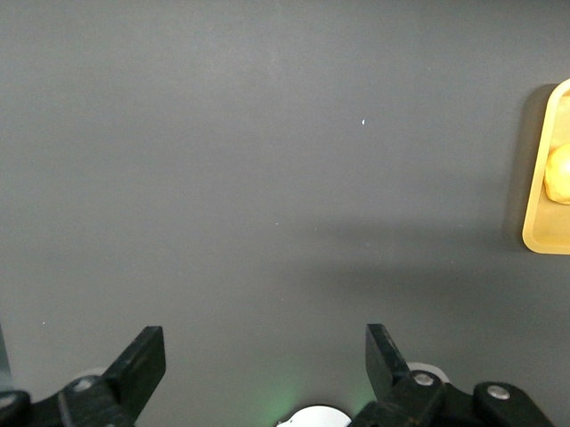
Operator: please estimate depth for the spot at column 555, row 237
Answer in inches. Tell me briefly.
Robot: 22.2 inches.
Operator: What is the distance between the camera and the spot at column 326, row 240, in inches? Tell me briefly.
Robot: 23.8 inches or so.
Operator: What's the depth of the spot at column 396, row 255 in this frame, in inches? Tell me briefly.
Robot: Its depth is about 23.7 inches.
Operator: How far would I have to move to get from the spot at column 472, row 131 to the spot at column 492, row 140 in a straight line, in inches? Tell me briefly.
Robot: Roughly 1.4 inches in a straight line.
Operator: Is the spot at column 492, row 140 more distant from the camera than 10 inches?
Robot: Yes
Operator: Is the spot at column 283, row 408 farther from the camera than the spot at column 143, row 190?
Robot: Yes
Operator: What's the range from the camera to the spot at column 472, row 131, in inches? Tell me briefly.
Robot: I'd say 21.2 inches.
